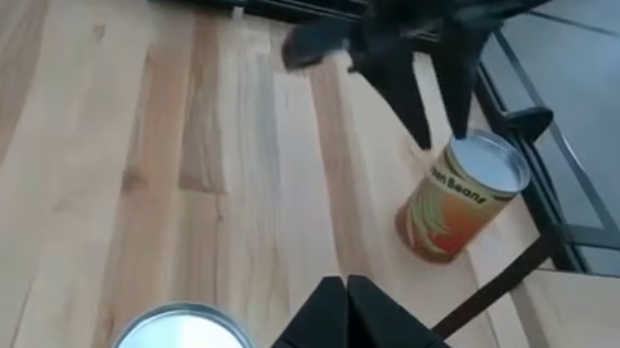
### how far away is the spot at pixel x=118, y=324 from the camera in this shot
About 307 millimeters

### how far away is the spot at pixel x=560, y=6 from the camera in this shot
About 3544 millimeters

### The spot at pixel x=183, y=280 further away than the spot at pixel x=540, y=197?
No

### What's the depth of the spot at pixel x=487, y=9 in this frame?
About 336 millimeters

### How far from the camera would you say the spot at pixel x=188, y=276 is?
About 347 millimeters

### what is distance of the spot at pixel x=27, y=267 to the camera
About 315 millimeters

